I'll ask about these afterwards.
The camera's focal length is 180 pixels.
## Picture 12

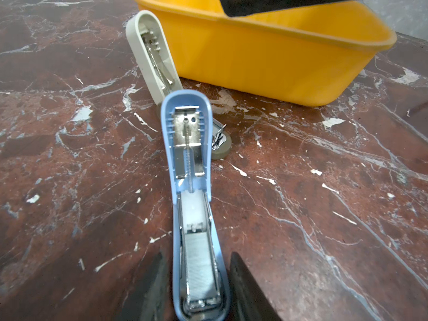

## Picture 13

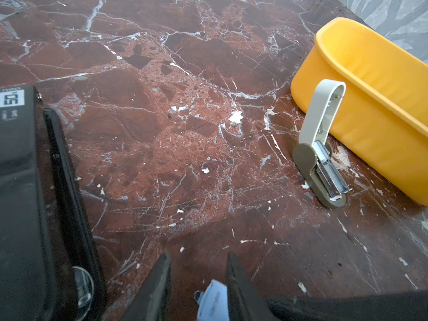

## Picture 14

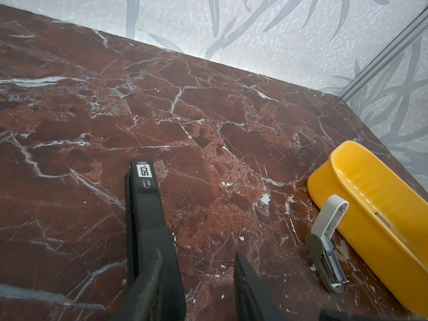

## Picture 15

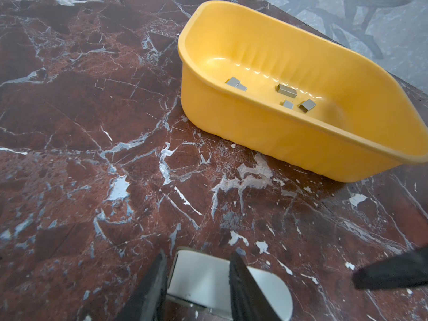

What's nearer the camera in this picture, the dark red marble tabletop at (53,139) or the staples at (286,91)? The dark red marble tabletop
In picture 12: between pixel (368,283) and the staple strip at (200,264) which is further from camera Pixel (368,283)
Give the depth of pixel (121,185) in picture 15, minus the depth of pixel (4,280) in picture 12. 2.4 inches
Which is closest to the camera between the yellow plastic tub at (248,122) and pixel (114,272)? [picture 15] Pixel (114,272)
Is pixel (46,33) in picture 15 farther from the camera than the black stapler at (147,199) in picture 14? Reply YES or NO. YES
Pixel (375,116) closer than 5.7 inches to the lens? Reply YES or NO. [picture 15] NO
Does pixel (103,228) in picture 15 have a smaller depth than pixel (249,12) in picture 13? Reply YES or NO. YES
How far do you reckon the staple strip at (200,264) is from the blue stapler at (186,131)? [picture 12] ~2.5 inches
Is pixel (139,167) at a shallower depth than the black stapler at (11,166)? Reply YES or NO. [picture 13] NO
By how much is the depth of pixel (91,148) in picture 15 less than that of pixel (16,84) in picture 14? 2.6 inches
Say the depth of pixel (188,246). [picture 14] ~7.8 inches
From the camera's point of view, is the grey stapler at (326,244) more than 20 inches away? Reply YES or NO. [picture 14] NO
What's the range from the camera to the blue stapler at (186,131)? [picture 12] ~3.9 inches
